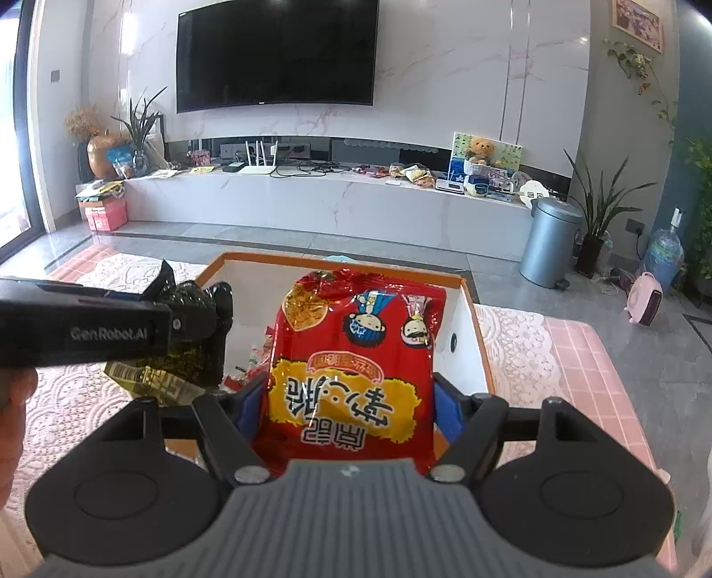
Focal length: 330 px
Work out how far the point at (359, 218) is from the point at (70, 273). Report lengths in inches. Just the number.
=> 53.6
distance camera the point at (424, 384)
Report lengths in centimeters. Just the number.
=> 12.2
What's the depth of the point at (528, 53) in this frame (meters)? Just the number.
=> 1.218
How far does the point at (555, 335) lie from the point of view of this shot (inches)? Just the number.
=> 18.6
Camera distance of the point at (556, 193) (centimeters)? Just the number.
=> 156.3
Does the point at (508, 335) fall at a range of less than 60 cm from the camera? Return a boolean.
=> true
